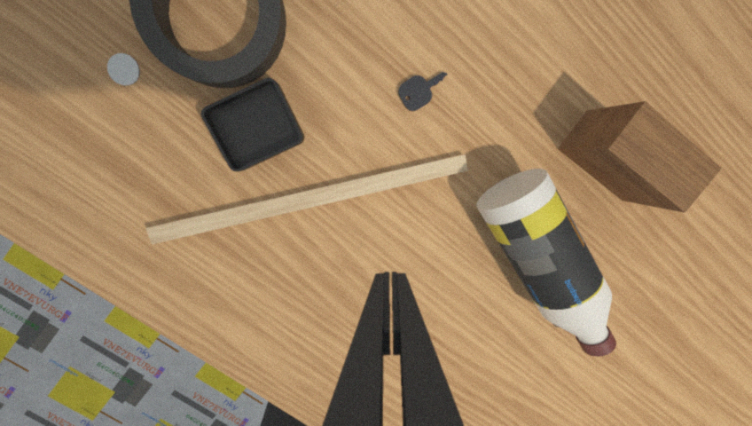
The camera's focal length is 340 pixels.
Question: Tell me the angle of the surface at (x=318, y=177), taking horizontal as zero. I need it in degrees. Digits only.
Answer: 0

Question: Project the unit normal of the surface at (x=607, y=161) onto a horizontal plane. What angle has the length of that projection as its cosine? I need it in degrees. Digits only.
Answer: 0

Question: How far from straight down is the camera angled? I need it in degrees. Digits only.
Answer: 12

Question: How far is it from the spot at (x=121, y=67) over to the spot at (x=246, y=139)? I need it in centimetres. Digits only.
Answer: 10.9

